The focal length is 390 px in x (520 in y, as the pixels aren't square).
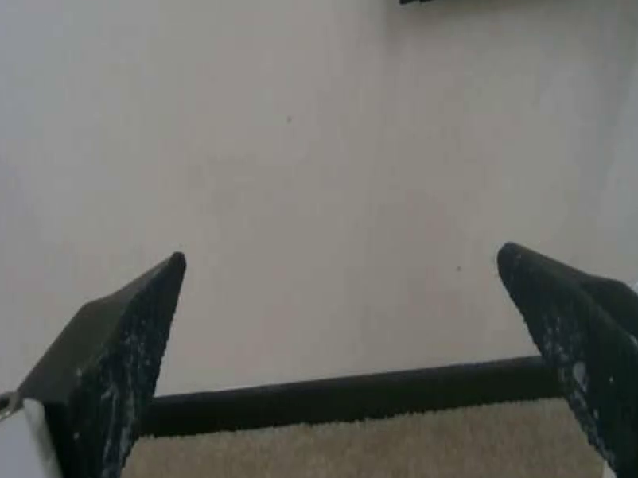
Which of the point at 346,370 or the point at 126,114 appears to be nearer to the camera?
the point at 126,114

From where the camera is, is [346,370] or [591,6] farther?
[346,370]

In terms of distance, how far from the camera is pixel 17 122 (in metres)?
0.384

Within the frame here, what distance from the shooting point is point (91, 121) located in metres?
0.383

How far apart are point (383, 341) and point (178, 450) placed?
0.988ft

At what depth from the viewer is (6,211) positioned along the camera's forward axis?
41.8 cm

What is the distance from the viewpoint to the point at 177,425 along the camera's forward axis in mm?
558

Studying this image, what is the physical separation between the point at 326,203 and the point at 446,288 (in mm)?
173

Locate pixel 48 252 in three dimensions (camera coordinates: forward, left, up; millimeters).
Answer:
(437, 310, -12)

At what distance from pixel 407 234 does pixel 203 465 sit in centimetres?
34.6

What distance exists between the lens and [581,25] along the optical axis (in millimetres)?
379

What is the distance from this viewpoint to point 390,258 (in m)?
0.456

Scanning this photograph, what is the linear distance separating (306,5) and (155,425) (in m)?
0.475

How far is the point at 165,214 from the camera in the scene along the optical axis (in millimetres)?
420

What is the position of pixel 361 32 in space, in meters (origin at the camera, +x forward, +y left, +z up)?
(0.357, -0.039, 0.143)

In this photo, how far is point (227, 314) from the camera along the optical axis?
47.8 cm

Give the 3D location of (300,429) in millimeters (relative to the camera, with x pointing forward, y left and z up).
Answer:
(544, 26, -199)

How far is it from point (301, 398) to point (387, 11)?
37.9 cm

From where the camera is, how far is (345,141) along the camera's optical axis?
0.397 metres

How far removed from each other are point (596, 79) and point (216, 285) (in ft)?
1.452

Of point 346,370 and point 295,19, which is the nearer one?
point 295,19
